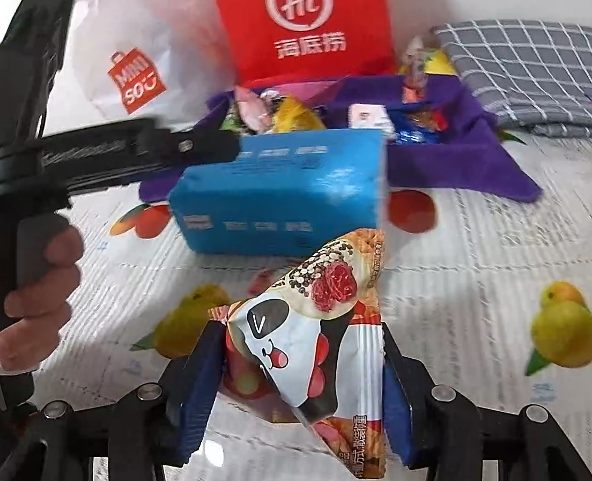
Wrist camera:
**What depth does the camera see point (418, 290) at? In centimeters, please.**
19.6 cm

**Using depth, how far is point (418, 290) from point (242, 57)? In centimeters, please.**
40.5 cm

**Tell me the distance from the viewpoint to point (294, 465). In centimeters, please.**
13.4 cm

